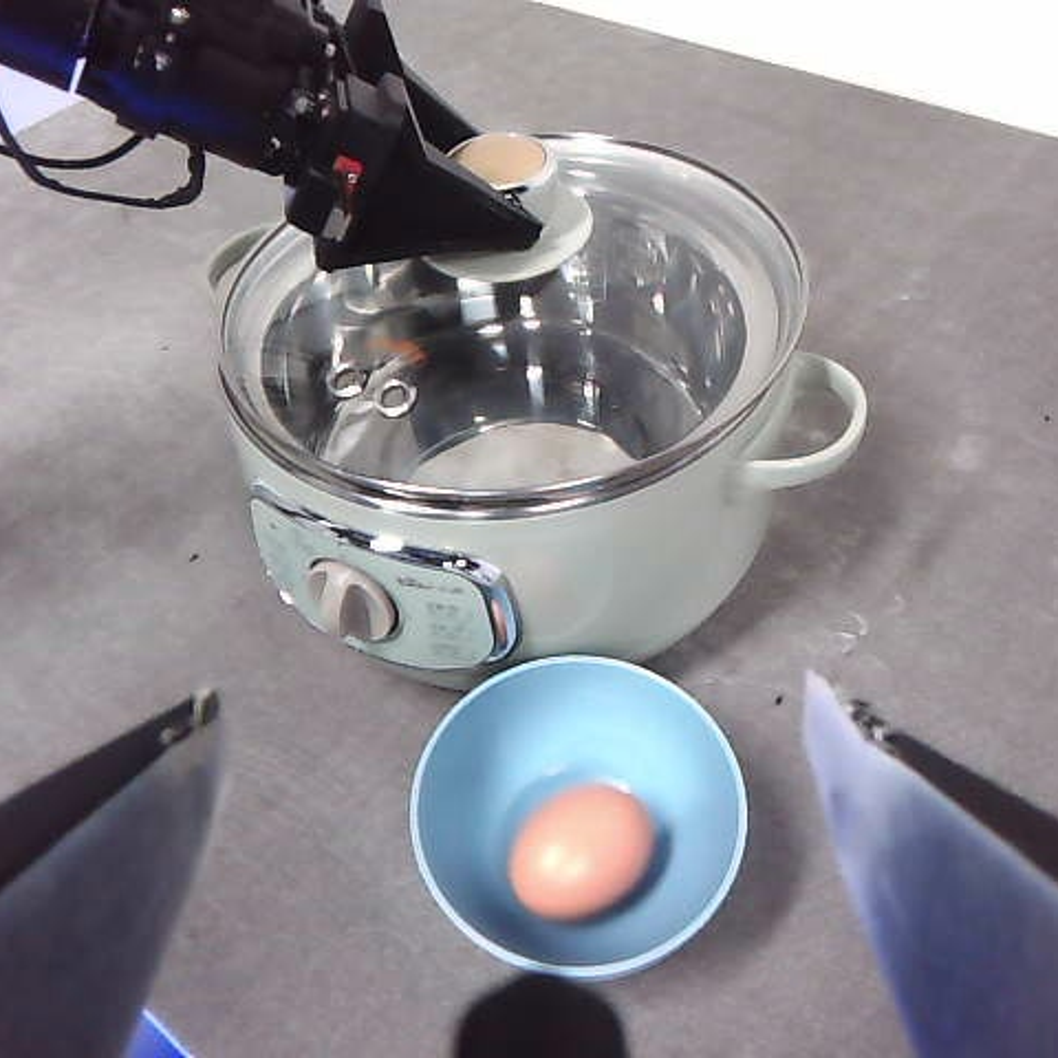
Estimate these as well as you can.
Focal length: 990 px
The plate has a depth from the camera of 38.5 cm.
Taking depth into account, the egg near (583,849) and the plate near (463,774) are 5.6 cm apart.
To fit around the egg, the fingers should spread 5.8 cm.
